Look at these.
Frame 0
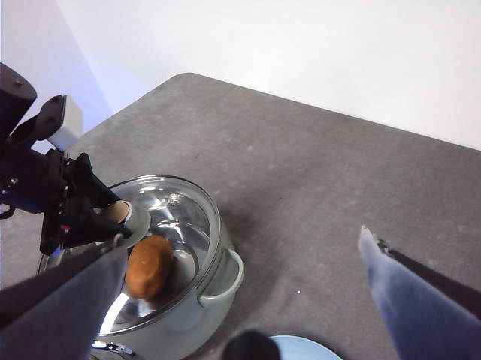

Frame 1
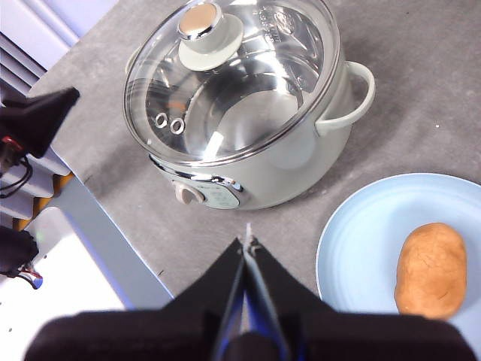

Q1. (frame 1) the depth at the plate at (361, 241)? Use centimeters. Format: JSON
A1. {"result_cm": 35.7}

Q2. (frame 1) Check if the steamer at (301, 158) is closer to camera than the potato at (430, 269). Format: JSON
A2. {"result": false}

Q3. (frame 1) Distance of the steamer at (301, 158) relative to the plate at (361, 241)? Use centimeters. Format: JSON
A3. {"result_cm": 11.1}

